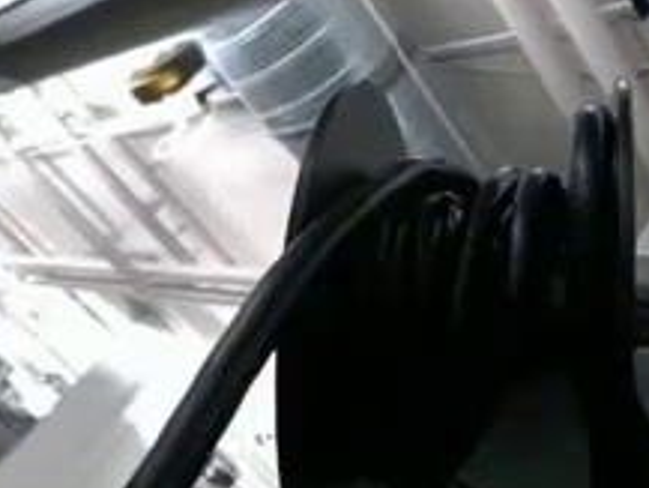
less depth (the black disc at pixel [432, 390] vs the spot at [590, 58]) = black disc at pixel [432, 390]
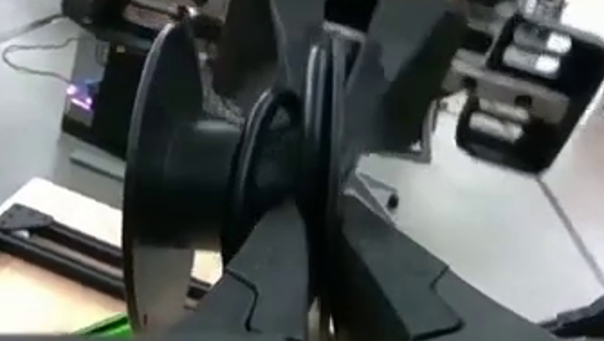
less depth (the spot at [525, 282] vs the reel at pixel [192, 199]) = reel at pixel [192, 199]
